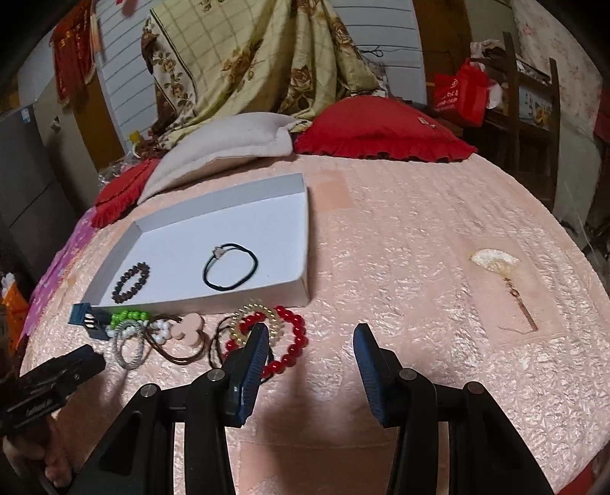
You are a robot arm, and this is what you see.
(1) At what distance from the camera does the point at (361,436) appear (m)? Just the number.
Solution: 0.117
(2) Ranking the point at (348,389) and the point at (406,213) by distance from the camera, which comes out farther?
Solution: point at (406,213)
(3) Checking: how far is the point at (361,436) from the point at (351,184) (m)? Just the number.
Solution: 0.321
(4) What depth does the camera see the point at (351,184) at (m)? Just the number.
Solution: 0.334
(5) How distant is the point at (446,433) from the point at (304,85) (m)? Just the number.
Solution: 1.088
